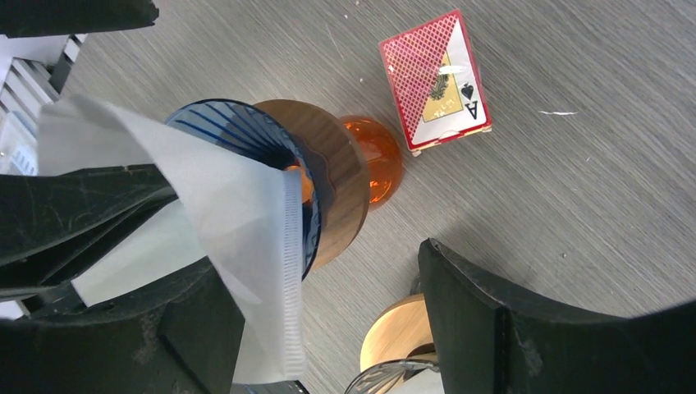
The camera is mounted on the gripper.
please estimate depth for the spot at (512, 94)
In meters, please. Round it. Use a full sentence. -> Looking through the camera, the spot at (512, 94) is about 0.28 meters away.
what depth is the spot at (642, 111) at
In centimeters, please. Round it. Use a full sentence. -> From where the picture was taken, the spot at (642, 111) is about 25 centimeters away.
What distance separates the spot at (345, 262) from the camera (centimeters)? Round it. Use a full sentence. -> From where the picture was taken, the spot at (345, 262) is about 36 centimeters away.
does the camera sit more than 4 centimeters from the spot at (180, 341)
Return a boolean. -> True
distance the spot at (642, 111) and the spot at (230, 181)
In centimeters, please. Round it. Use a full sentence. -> The segment joining the spot at (642, 111) and the spot at (230, 181) has a length of 29 centimeters.
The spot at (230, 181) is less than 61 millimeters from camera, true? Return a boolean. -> False
